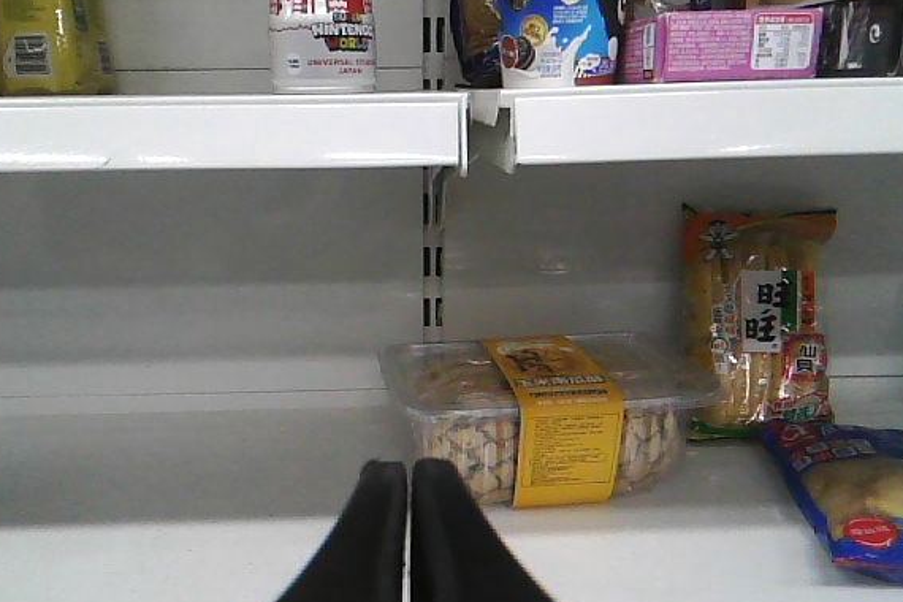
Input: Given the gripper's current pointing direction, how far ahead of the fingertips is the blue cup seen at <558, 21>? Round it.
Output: Around 38 centimetres forward.
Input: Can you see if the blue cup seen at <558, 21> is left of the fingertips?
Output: Nope
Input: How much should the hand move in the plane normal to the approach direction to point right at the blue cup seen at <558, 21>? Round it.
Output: Move the gripper 9 centimetres right and 7 centimetres up.
